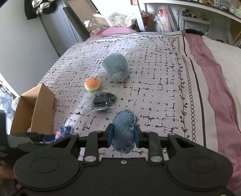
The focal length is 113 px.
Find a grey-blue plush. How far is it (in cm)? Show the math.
Pixel: (117, 67)
Opposite edges: (107, 73), (127, 61)
Span in pixels = sqrt((127 - 107)^2 + (73 - 61)^2) = 23 px
True span ≈ 6.5 cm
Depth = focal length * true span / span in pixels = 113 * 6.5 / 23 = 31.9 cm
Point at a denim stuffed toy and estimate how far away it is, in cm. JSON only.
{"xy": [125, 120], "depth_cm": 13.3}
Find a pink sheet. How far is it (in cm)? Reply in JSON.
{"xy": [210, 84], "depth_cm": 26.8}
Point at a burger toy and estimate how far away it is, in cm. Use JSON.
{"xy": [92, 85], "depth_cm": 33.2}
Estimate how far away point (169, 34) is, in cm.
51.5
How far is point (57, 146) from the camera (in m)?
0.068
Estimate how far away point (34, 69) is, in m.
1.159
